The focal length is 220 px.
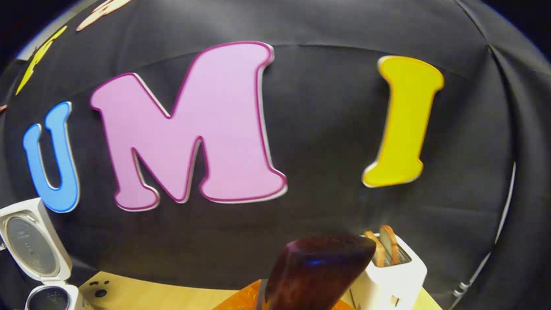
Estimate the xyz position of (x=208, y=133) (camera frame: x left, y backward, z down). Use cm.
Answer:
(10.5, -32.2, -4.1)

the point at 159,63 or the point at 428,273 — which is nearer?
the point at 159,63

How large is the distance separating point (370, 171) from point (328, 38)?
28.4cm

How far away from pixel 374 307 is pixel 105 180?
61.1cm

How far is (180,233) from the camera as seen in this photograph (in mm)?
378

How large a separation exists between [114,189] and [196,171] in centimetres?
20.1

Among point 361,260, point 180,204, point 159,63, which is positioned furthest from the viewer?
point 180,204

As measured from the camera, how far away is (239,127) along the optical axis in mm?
323

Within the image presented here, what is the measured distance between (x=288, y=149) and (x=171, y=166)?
20.2 cm

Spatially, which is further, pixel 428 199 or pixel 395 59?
pixel 428 199

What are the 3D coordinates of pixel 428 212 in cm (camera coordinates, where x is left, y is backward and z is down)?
(-36.8, -39.1, 13.7)

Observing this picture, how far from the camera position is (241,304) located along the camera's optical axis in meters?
0.09

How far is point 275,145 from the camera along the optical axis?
339 millimetres

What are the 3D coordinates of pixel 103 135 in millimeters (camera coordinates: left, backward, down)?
(330, -307, -64)

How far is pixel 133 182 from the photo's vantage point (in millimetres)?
334

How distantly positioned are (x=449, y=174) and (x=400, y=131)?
18.3 centimetres

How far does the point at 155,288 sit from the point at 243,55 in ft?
2.43

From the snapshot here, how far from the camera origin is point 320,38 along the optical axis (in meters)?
0.30

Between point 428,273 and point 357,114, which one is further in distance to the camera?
point 428,273

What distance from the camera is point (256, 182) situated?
34.8 centimetres

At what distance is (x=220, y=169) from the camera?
33.8 cm

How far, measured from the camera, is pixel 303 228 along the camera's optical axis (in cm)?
39.4

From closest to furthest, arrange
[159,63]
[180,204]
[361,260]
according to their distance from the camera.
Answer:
[361,260], [159,63], [180,204]
